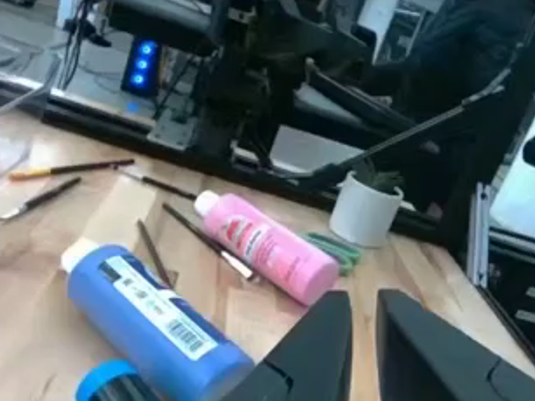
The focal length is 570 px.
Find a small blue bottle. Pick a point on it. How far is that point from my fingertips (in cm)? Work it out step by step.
Where the fingertips would meet: pixel (365, 312), depth ≈ 11.0 cm
Small blue bottle: pixel (187, 358), depth ≈ 31.4 cm
Ahead = object depth - fingertip depth = 31.4 - 11.0 = 20.4 cm
Right of the fingertips ≈ -8.0 cm
Down from the fingertips ≈ 6.1 cm
Distance = √(ahead² + right² + down²) = √(20.4² + (-8.0)² + 6.1²) = 22.7 cm
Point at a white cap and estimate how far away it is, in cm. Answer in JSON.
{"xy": [206, 201], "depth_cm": 56.6}
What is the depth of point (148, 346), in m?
0.33
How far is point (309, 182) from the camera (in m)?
0.76
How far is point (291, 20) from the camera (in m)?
0.52
